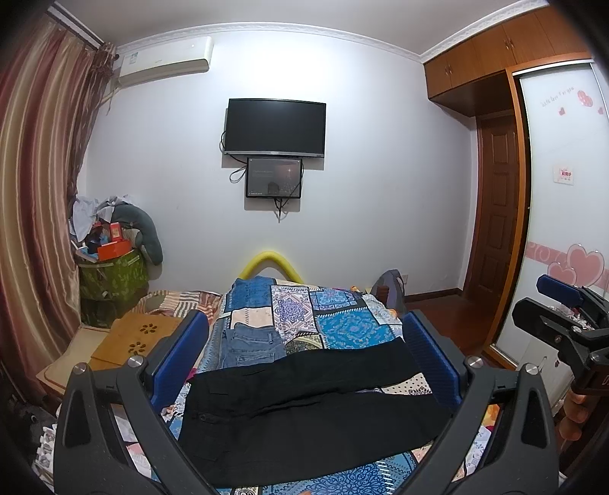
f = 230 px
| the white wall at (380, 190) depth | 1.88 m |
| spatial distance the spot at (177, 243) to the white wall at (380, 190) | 1.72 m |
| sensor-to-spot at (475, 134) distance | 1.86 m |
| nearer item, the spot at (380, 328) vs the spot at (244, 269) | the spot at (380, 328) |
